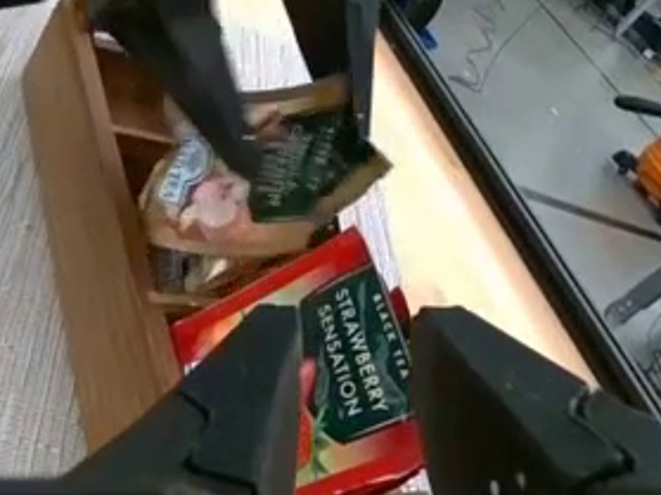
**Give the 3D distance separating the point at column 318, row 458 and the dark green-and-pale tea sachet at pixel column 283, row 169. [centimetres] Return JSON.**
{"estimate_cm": 8.7}

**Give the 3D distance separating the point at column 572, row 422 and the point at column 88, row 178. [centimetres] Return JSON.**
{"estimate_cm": 23.2}

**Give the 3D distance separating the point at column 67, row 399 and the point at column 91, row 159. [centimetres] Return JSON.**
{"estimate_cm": 8.4}

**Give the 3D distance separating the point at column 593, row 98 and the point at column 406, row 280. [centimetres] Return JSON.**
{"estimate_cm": 447.9}

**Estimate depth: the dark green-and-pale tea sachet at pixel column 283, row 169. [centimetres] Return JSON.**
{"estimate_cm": 23.7}

